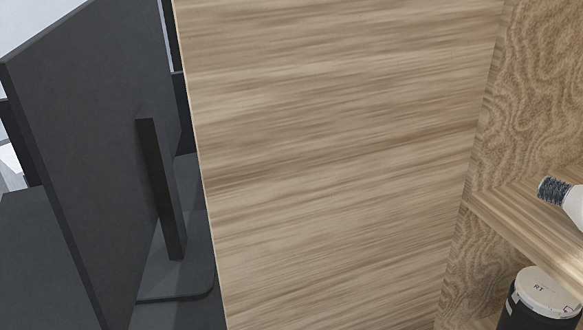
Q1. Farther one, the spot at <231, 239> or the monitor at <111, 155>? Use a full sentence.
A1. For the spot at <231, 239> versus the monitor at <111, 155>, the deeper object is the monitor at <111, 155>.

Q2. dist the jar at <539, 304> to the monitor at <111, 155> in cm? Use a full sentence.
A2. The Euclidean distance from the jar at <539, 304> to the monitor at <111, 155> measures 51.4 cm.

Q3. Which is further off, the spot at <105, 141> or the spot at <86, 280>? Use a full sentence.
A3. Between the spot at <105, 141> and the spot at <86, 280>, the object deeper in the scene is the spot at <105, 141>.

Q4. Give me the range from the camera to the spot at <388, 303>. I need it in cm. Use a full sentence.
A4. Looking through the camera, the spot at <388, 303> is about 53.1 cm away.

